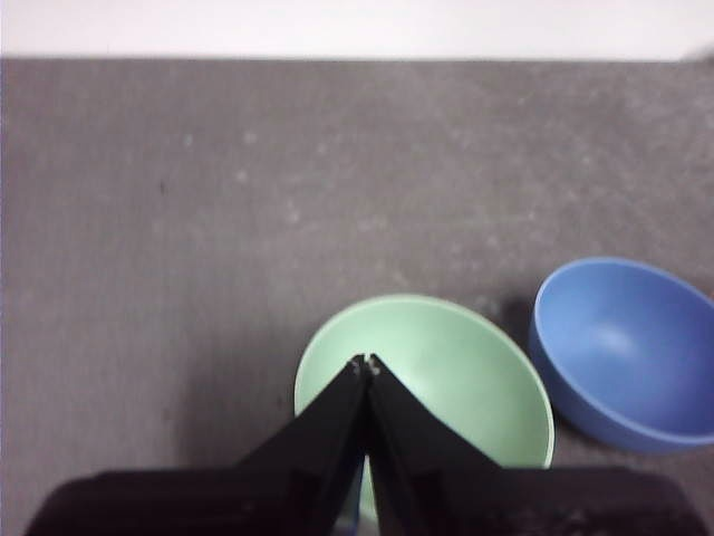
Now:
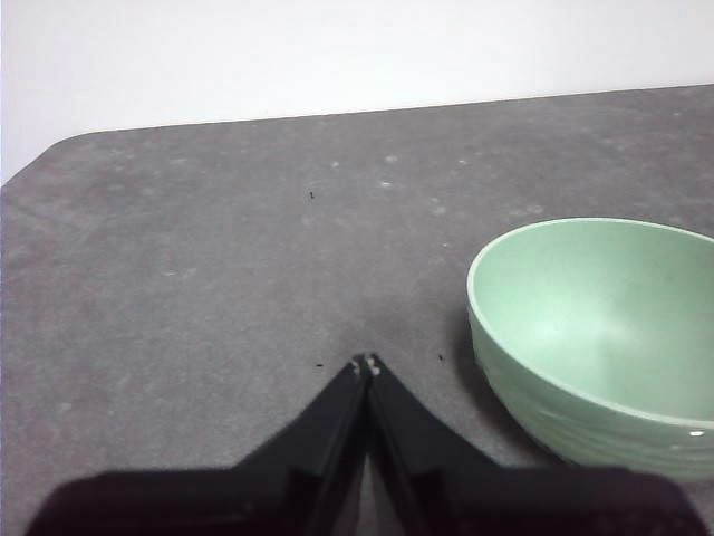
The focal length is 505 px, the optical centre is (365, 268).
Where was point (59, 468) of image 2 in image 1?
out of view
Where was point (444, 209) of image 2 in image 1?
[298, 216]
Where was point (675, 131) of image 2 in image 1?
[514, 125]
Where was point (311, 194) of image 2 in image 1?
[161, 186]
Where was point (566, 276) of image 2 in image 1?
[385, 337]
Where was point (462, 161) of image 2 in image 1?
[321, 148]
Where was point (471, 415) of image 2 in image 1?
hidden
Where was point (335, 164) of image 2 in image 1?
[188, 141]
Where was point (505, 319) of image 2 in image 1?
hidden
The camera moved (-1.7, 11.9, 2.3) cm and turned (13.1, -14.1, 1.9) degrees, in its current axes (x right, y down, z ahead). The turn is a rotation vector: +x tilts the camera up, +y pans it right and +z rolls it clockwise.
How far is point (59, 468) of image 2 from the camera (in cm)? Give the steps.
In image 1: out of view, so can't triangulate
Depth ≈ 25.2 cm
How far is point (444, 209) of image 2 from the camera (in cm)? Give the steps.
In image 1: (298, 216)
Lens distortion: small
Without the rotation = (298, 216) rotated by (-13.1, 14.1, -1.9) degrees = (424, 333)
Parallax in y = 333 - 209 = 124 px
Pixels from centre = 333 - 268 = 65 px
Depth = (focal length · move down - pixels from centre · move ahead) / parallax = (505 · 11.9 - 65 · 2.3) / 124 = (6009.5 - 149.5) / 124 = 5860 / 124 = 47.3 cm
